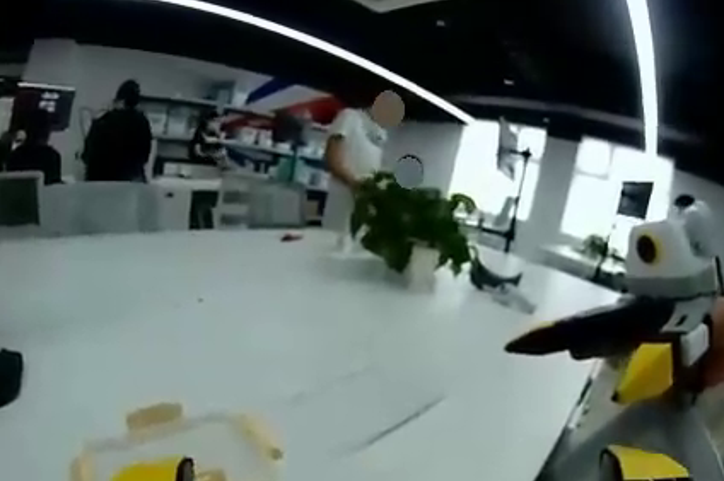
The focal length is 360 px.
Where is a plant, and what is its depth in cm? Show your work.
Position in the image: (395, 217)
Endpoints: (354, 210), (468, 244)
Size in pixels = √((468 − 354)² + (244 − 210)²) = 119 px
True size ≈ 31.5 cm
Distance from the camera = focal length × true size ÷ size in pixels = 360 × 31.5 ÷ 119 = 95.3 cm
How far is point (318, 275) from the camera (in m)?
0.898
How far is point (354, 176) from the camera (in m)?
1.721
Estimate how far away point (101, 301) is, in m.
0.475
